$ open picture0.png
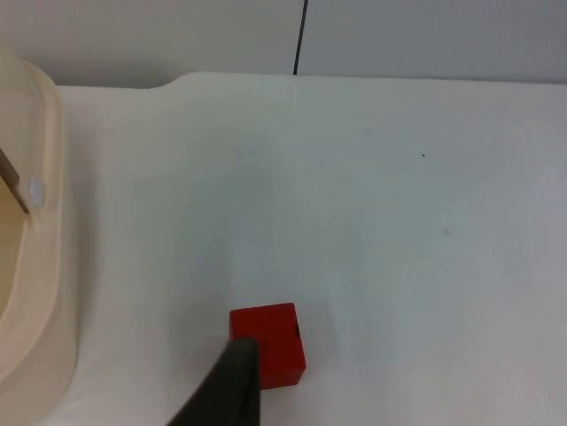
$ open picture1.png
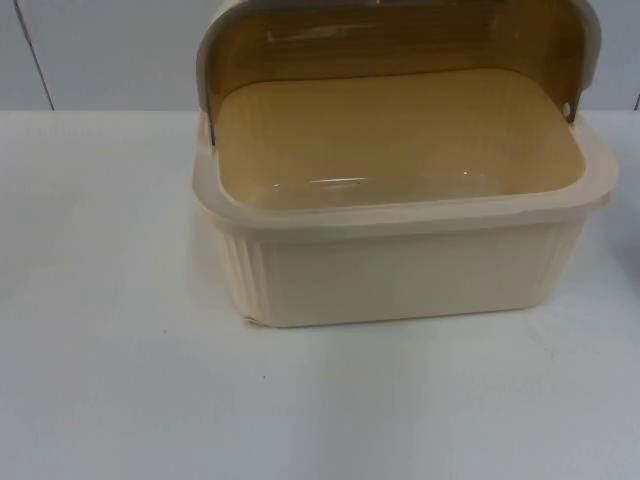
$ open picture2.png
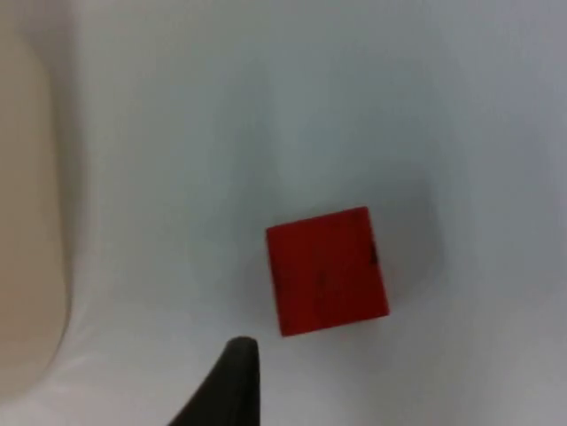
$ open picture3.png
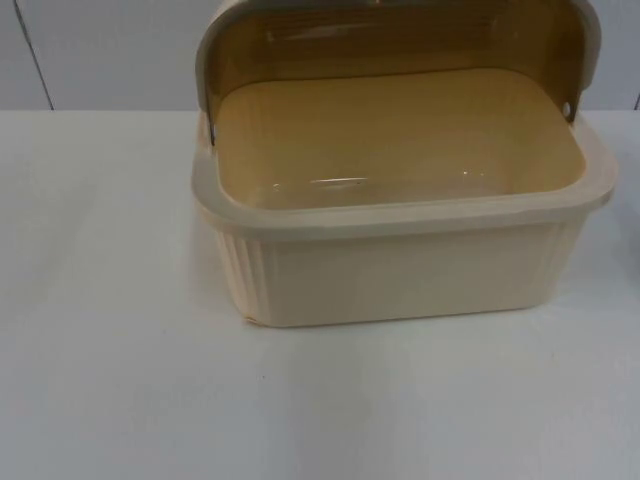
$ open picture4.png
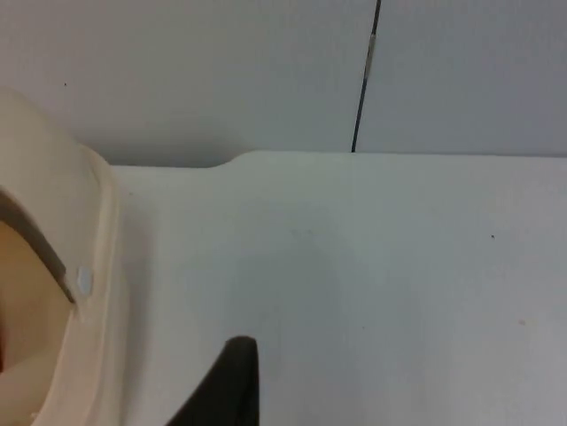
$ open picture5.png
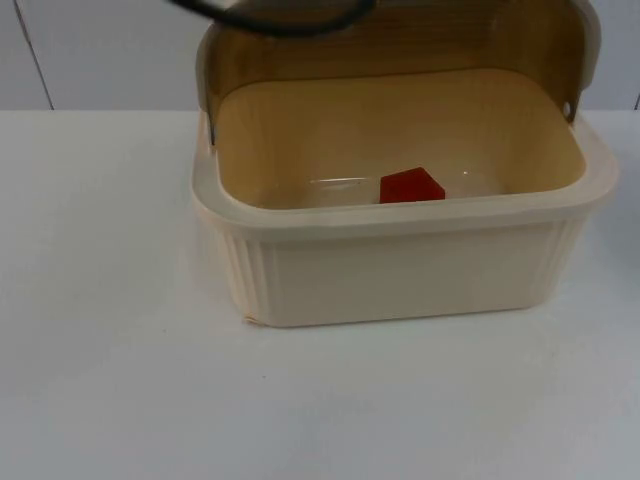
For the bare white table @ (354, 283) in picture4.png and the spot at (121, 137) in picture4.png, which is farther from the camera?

The spot at (121, 137) in picture4.png.

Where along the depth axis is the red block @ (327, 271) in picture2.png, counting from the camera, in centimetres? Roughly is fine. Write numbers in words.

Twenty-three centimetres.

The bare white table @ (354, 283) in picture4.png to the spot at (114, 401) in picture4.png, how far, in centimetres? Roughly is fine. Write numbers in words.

Twenty-two centimetres.

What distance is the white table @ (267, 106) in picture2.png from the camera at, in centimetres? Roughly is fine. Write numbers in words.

Thirty-one centimetres.

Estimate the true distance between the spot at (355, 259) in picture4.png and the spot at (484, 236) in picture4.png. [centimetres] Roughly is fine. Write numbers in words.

Thirteen centimetres.

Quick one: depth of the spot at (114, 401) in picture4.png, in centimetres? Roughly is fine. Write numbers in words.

Thirty-nine centimetres.

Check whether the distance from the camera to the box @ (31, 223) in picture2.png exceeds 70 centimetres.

Nope.

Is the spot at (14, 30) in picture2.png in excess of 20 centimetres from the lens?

Yep.

